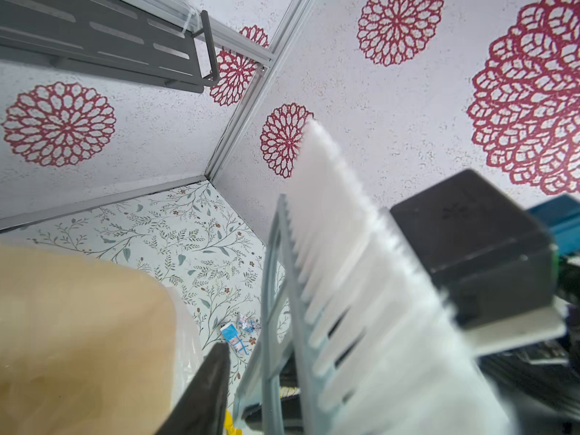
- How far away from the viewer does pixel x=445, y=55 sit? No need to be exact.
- approximately 0.57 m
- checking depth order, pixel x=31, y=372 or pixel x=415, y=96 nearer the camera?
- pixel x=31, y=372
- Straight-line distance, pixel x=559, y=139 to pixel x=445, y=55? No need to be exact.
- approximately 0.28 m
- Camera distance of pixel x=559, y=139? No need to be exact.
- approximately 0.54 m
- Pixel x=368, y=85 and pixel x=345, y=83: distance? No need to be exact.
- approximately 0.06 m
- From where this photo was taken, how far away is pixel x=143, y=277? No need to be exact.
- approximately 0.23 m
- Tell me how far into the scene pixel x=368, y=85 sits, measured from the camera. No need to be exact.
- approximately 0.63 m
